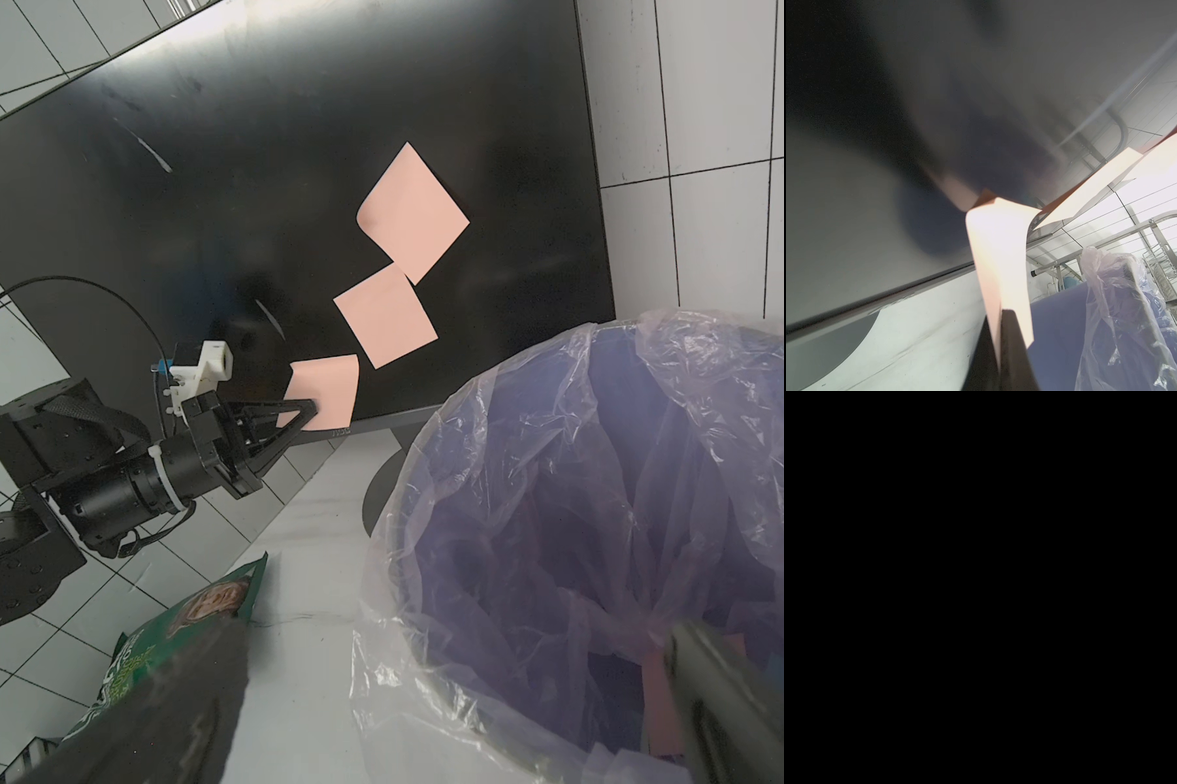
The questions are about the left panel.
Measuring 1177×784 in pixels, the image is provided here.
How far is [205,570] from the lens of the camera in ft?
2.587

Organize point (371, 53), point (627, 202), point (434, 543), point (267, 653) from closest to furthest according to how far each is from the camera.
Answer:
point (434, 543)
point (371, 53)
point (627, 202)
point (267, 653)

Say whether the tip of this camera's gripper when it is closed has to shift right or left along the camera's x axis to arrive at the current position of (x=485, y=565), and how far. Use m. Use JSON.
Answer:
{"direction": "right", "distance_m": 0.054}

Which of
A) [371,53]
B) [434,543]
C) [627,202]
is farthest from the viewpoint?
[627,202]

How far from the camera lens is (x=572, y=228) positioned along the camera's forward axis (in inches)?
13.52

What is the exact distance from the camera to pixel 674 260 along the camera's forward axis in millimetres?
414

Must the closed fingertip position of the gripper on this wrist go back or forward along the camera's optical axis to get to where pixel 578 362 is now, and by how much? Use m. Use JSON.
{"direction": "forward", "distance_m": 0.203}

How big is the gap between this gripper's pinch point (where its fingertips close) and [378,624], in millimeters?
123

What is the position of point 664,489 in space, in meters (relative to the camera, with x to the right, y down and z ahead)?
(0.212, 0.071, 0.312)

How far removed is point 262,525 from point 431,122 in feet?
2.330

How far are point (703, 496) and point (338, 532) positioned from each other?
0.519m

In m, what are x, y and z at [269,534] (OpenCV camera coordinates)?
(-0.193, 0.220, 0.764)

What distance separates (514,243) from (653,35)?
0.186 meters

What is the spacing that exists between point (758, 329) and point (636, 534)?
0.638 feet

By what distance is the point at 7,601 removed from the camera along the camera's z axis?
342 mm

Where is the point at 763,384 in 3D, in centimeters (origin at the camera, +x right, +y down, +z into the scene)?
(20.9, -0.4, 21.7)

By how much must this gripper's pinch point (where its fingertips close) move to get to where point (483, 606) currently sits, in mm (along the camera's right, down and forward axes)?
(51, 91, 210)

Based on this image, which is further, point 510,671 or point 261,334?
point 261,334

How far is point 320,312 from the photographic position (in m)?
0.451

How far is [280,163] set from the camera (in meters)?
0.389

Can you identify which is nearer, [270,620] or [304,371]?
[304,371]

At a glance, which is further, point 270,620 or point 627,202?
point 270,620

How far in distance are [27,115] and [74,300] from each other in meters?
0.168

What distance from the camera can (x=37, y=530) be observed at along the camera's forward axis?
1.163 ft

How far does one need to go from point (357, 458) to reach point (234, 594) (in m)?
0.274

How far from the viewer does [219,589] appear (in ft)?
2.138

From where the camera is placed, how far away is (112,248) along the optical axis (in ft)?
1.601
